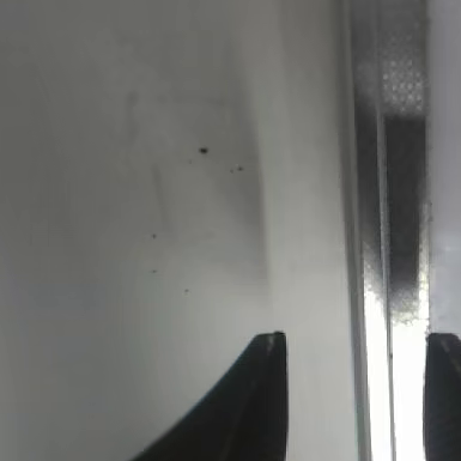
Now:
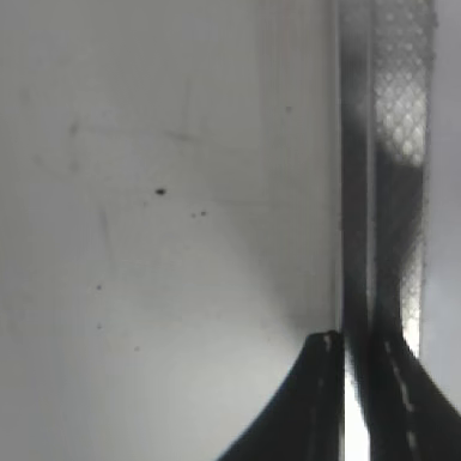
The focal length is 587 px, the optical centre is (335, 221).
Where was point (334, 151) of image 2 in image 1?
[349, 112]
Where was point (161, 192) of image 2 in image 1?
[203, 151]
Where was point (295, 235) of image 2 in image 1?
[317, 187]
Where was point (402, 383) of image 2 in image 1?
on the gripper
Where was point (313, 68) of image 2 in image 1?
[329, 41]
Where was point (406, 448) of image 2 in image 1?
on the gripper
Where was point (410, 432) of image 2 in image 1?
on the gripper
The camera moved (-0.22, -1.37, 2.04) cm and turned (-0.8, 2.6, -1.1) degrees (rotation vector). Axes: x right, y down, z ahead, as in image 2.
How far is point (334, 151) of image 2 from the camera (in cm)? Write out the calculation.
In image 1: (349, 112)
Lens distortion: small
Without the rotation = (349, 112) rotated by (0.8, -2.6, 1.1) degrees = (325, 104)
Parallax in y = 104 - 151 = -47 px
Pixels from centre = 104 - 221 = -117 px
Depth = (focal length * move down - pixels from centre * move ahead) / parallax = (587 * (-1.37) - (-117) * 2.04) / (-47) = (-804.19 - (-238.68)) / (-47) = -565.51 / (-47) = 12.0 cm
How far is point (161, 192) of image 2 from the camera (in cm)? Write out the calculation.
In image 1: (203, 151)
Lens distortion: small
Without the rotation = (203, 151) rotated by (0.8, -2.6, 1.1) degrees = (176, 139)
Parallax in y = 139 - 192 = -53 px
Pixels from centre = 139 - 221 = -82 px
Depth = (focal length * move down - pixels from centre * move ahead) / parallax = (587 * (-1.37) - (-82) * 2.04) / (-53) = (-804.19 - (-167.28)) / (-53) = -636.91 / (-53) = 12.0 cm
